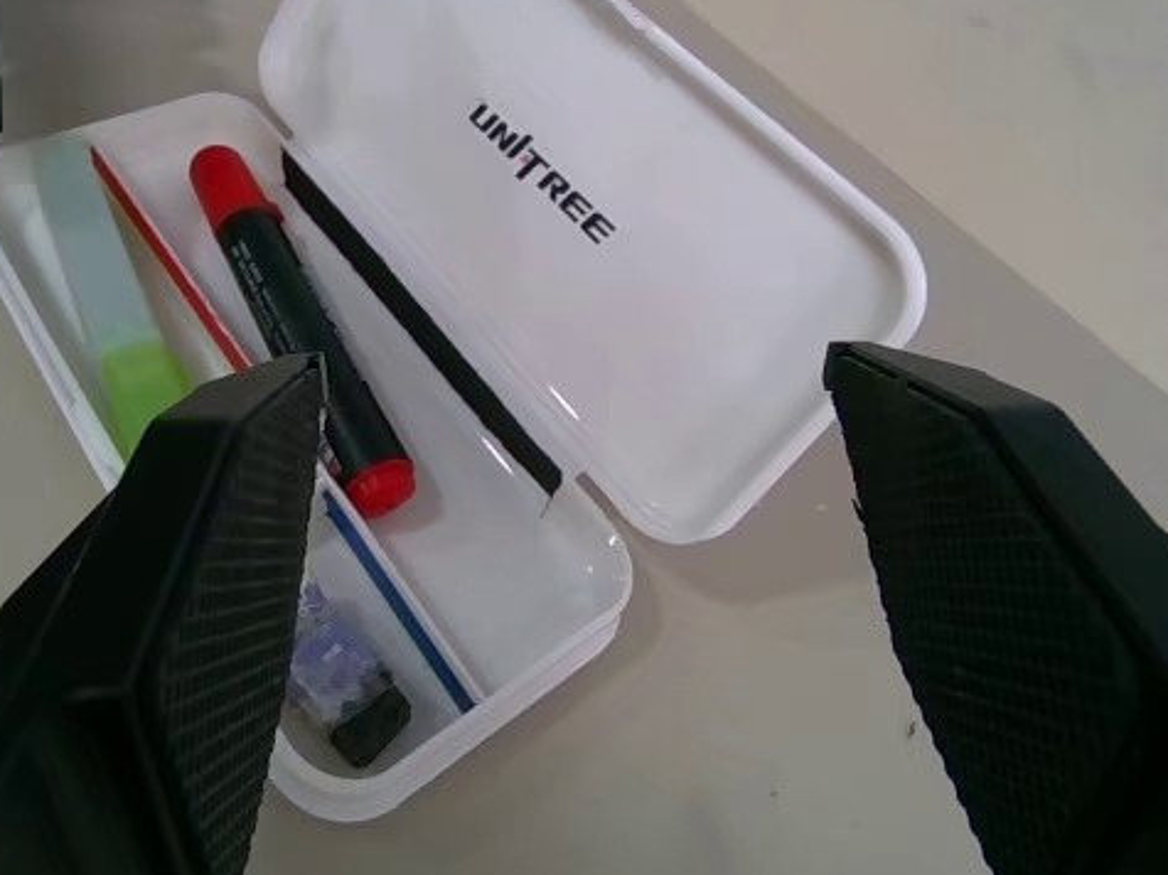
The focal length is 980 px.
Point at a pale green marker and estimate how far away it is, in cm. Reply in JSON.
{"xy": [138, 374], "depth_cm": 22.7}
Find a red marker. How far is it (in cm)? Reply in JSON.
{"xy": [374, 473], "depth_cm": 22.5}
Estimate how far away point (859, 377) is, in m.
0.10
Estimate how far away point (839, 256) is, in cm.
20.5
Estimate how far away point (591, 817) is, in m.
0.20
